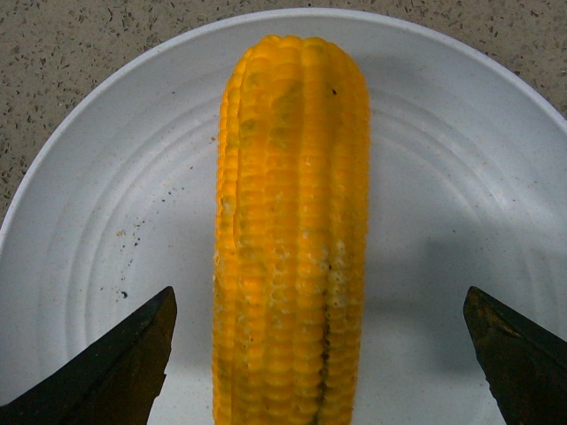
> How far must the fingertips go to be at the corn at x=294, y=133?
5 centimetres.
